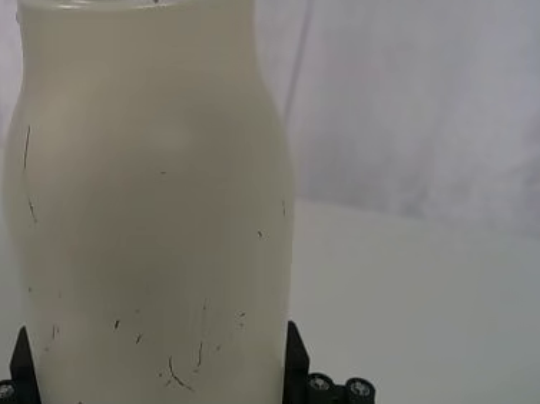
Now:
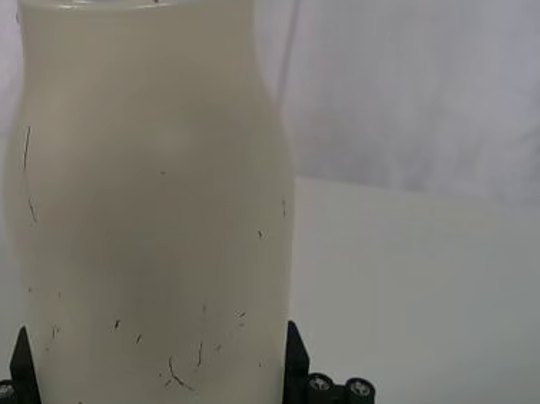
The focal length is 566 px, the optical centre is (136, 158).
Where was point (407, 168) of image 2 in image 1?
[407, 195]
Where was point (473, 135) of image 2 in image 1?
[471, 166]
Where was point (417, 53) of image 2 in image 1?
[419, 86]
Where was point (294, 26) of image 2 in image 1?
[302, 56]
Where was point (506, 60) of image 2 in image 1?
[504, 96]
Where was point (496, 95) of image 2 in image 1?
[494, 128]
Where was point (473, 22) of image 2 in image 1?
[473, 58]
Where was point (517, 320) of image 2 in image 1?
[507, 347]
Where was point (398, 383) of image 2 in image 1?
[392, 403]
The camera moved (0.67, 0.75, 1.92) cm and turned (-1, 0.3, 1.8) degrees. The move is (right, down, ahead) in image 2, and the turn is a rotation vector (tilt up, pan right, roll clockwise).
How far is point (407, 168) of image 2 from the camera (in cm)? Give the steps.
In image 1: (407, 195)
Lens distortion: small
Corrected for the turn = (407, 195) rotated by (1, -0.3, -1.8) degrees = (404, 177)
Shift in y = 177 - 168 = 9 px, too small to triangulate
Depth ≈ 47.5 cm
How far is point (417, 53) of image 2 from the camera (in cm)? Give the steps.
In image 1: (419, 86)
Lens distortion: small
Corrected for the turn = (419, 86) rotated by (1, -0.3, -1.8) degrees = (413, 67)
Shift in y = 67 - 53 = 14 px
Pixels from centre = 67 - 158 = -91 px
Depth = (focal length × move down - pixels from centre × move ahead) / shift = (566 × 0.75 - (-91) × 1.92) / 14 = (424.5 - (-174.72)) / 14 = 599.22 / 14 = 42.8 cm
